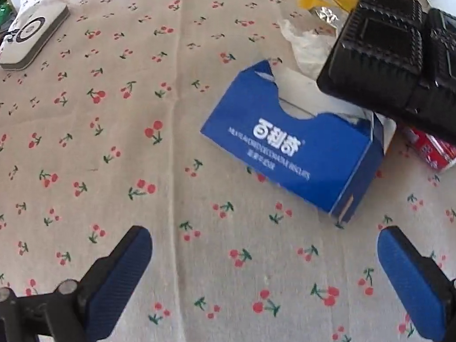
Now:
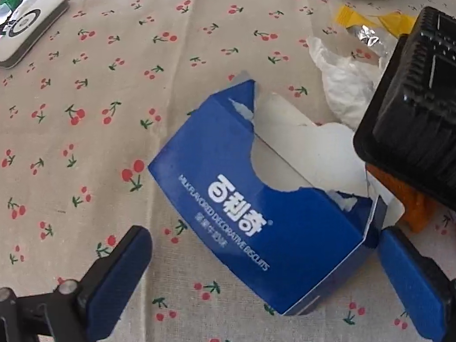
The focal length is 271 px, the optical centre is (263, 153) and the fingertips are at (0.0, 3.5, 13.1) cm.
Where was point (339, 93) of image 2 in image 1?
[307, 57]
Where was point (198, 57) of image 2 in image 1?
[193, 43]
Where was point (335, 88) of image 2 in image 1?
[302, 53]
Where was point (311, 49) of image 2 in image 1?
[282, 29]
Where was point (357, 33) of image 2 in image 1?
[318, 13]
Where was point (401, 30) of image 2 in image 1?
[351, 6]
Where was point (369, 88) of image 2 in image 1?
[328, 50]
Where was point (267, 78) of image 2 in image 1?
[250, 53]
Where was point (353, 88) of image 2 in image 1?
[316, 51]
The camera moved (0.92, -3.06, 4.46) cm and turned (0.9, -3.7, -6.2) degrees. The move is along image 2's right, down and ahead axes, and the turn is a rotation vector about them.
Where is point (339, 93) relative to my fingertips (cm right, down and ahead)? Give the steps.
Match in image 1: (307, 57)
Lens distortion: too large to triangulate
Estimated depth ≈ 14.7 cm
Right of the camera ≈ 4.3 cm
Down from the camera ≈ -3.4 cm
From the fingertips = (right, down, depth) − fingertips = (4.3, -3.4, 14.7) − (0.0, 3.5, 13.1) = (4.3, -6.9, 1.6) cm
If I closed now, would that point be between the fingertips? no
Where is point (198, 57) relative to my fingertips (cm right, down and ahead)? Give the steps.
Match in image 1: (193, 43)
Lens distortion: significant, but it mostly cancels in the depth
With the camera's turn undone = (193, 43) rotated by (-0.9, 3.7, 6.2) degrees = (223, 43)
Parallax in x = 223 − 198 = 25 px
Pixels from centre = 223 − 263 = -40 px
Depth = (focal length × move right − pixels from centre × move ahead) / parallax = (271 × 0.92 − (-40) × 4.46) / 25 = (249.32 − (-178.4)) / 25 = 427.72 / 25 = 17.1 cm
Right of the camera ≈ -4.4 cm
Down from the camera ≈ -6.4 cm
From the fingertips = (right, down, depth) − fingertips = (-4.4, -6.4, 17.1) − (0.0, 3.5, 13.1) = (-4.4, -9.9, 4.0) cm
If I closed now, would that point be between the fingertips? no
